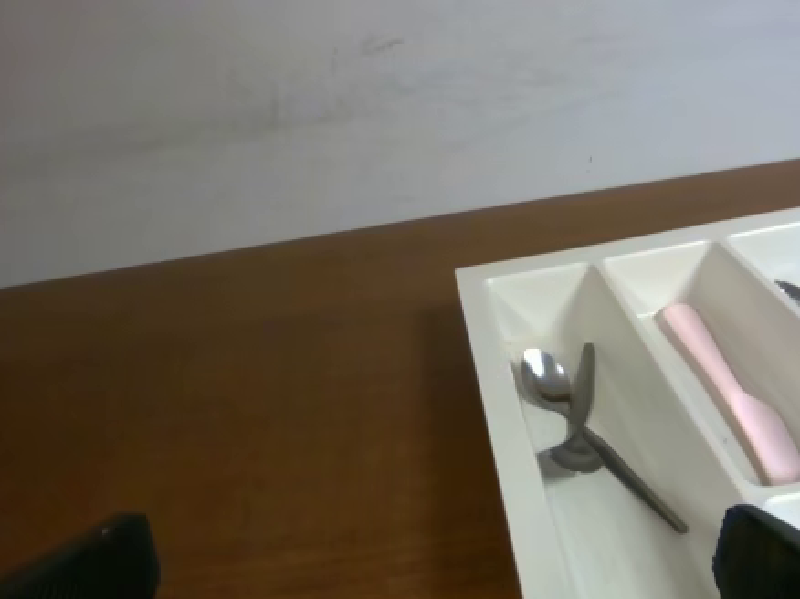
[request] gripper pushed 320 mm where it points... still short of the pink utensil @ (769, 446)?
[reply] No
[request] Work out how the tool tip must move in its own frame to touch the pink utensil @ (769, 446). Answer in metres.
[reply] 0.164 to the right; 0.109 down; 0.168 forward
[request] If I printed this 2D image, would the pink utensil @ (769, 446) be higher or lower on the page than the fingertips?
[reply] Higher
